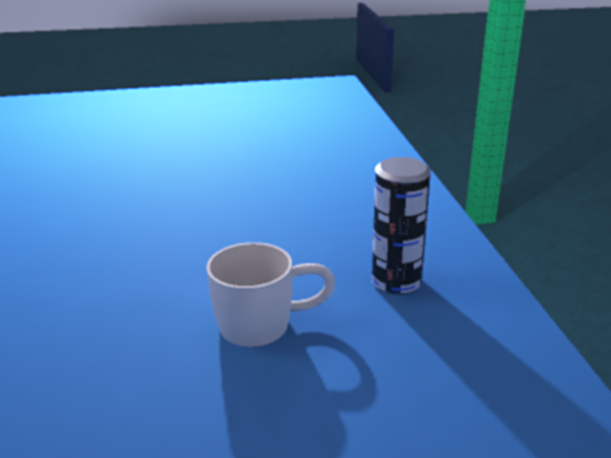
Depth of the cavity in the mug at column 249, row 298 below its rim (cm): 6.6
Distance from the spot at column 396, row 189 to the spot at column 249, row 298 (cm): 17.0
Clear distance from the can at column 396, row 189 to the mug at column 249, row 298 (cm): 6.0
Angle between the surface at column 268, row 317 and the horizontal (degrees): 85
